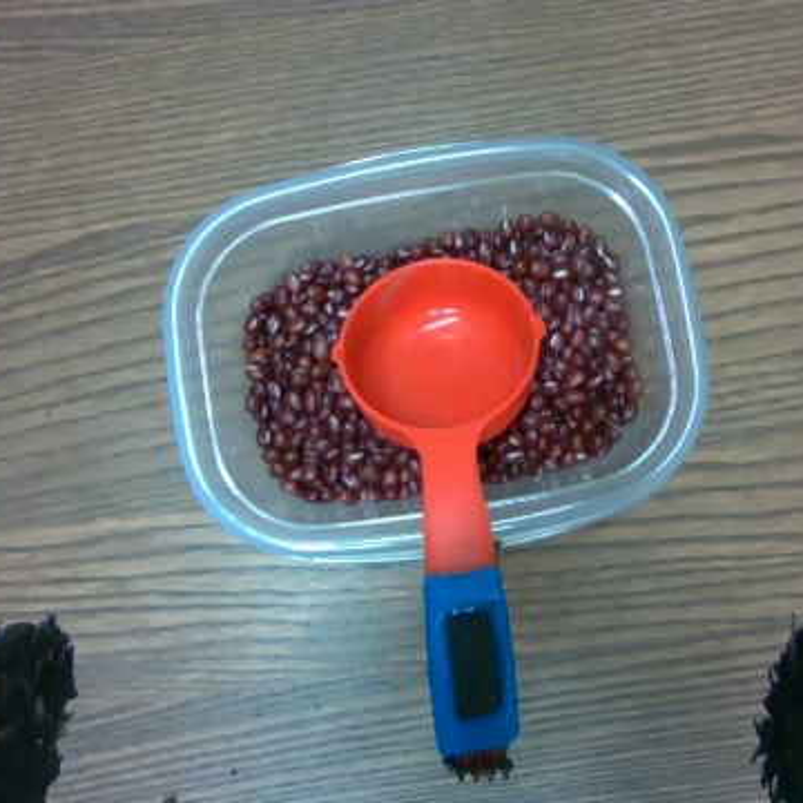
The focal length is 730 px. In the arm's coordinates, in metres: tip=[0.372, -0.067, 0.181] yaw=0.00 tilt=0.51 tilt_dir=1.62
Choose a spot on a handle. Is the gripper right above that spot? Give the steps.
Handle: at (458, 511)
Going straight down, the gripper lands at: (442, 556)
Offset right in the image ≈ 0.004 m
Offset up in the image ≈ 0.012 m
Image right, in the arm's axes = (cos(yaw), sin(yaw)) = (cos(0.00), sin(0.00)) = (1.000, 0.000)
Image up, in the arm's axes = (-sin(yaw), cos(yaw)) = (0.000, 1.000)
Move = offset right × image right + offset up × image up = 0.004 × (1.000, 0.000) + 0.012 × (0.000, 1.000) = (0.004, 0.012) m
Target = tip + move = (0.372, -0.067) + (0.004, 0.012) = (0.376, -0.055) m
Length of the move = √(0.004² + 0.012²) = 0.013 m
Lined up (within 0.02 m)? 0.013 < 0.02, so yes
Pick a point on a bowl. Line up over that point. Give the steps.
Bowl: at (378, 204)
Going straight down, the gripper lands at: (442, 556)
Offset right in the image ≈ -0.021 m
Offset up in the image ≈ 0.107 m
Image right, in the arm's axes = (cos(yaw), sin(yaw)) = (cos(0.00), sin(0.00)) = (1.000, 0.000)
Image up, in the arm's axes = (-sin(yaw), cos(yaw)) = (0.000, 1.000)
Move = offset right × image right + offset up × image up = -0.021 × (1.000, 0.000) + 0.107 × (0.000, 1.000) = (-0.021, 0.107) m
Target = tip + move = (0.372, -0.067) + (-0.021, 0.107) = (0.351, 0.040) m
Length of the move = √((-0.021)² + 0.107²) = 0.109 m
Lined up to begin with (within 0.02 m)? 0.109 ≥ 0.02, so no
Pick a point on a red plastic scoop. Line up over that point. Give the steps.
Red plastic scoop: at (442, 333)
Going straight down, the gripper lands at: (442, 556)
Offset right in the image ≈ -0.001 m
Offset up in the image ≈ 0.071 m
Image right, in the arm's axes = (cos(yaw), sin(yaw)) = (cos(0.00), sin(0.00)) = (1.000, 0.000)
Image up, in the arm's axes = (-sin(yaw), cos(yaw)) = (0.000, 1.000)
Move = offset right × image right + offset up × image up = -0.001 × (1.000, 0.000) + 0.071 × (0.000, 1.000) = (-0.001, 0.071) m
Target = tip + move = (0.372, -0.067) + (-0.001, 0.071) = (0.371, 0.004) m
Length of the move = √((-0.001)² + 0.071²) = 0.071 m
Lined up to begin with (within 0.02 m)? 0.071 ≥ 0.02, so no
